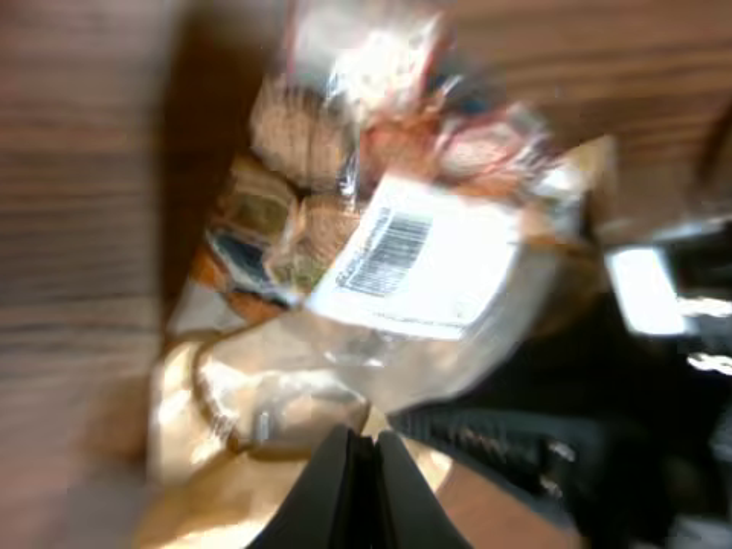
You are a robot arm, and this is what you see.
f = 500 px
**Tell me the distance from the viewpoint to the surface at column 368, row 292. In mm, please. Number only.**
136

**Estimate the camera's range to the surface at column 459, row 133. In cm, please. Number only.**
14.2

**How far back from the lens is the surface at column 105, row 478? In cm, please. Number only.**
16.2

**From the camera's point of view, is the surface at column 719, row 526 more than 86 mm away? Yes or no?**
yes

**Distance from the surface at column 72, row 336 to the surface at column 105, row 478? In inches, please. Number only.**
2.3

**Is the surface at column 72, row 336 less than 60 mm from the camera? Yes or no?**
no

